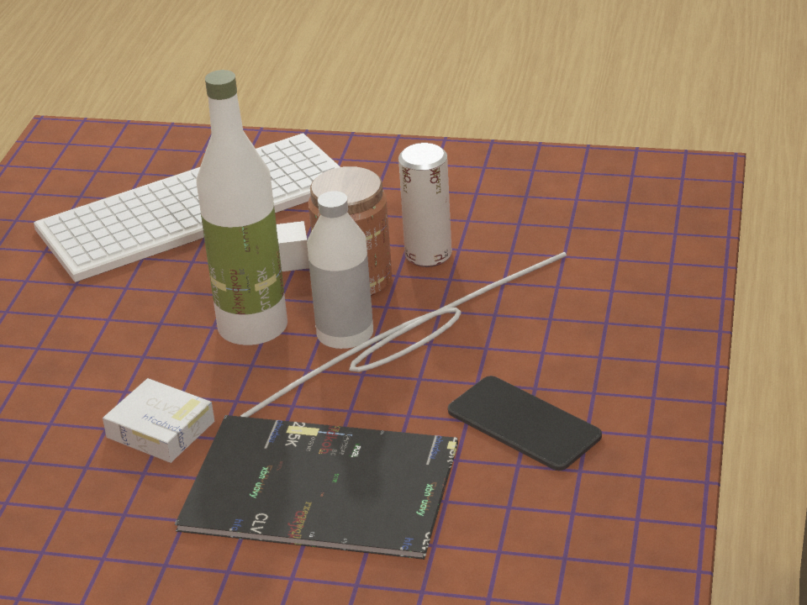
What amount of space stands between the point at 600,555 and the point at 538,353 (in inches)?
12.00

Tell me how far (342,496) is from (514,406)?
20.9cm

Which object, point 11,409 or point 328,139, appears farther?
point 328,139

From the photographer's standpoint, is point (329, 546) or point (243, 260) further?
point (243, 260)

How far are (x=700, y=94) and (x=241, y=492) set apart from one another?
7.343ft

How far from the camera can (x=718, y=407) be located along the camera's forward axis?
5.668ft

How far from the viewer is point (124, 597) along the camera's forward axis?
1.560m

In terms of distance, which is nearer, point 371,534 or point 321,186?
point 371,534

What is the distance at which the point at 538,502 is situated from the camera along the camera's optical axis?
1.631 metres

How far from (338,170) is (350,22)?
7.170 feet

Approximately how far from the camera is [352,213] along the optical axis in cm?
184.4

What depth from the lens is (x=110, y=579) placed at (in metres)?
1.579

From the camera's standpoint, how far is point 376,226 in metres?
1.865

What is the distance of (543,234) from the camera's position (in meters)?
1.996

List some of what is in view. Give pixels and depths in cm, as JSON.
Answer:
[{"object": "cube", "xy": [292, 246], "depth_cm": 194.6}]

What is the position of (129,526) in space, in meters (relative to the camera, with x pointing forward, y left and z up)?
(1.635, 0.257, -0.210)

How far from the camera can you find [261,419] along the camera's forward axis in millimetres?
1738

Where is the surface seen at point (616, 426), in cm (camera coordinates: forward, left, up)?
(171.3, -20.9, -12.2)
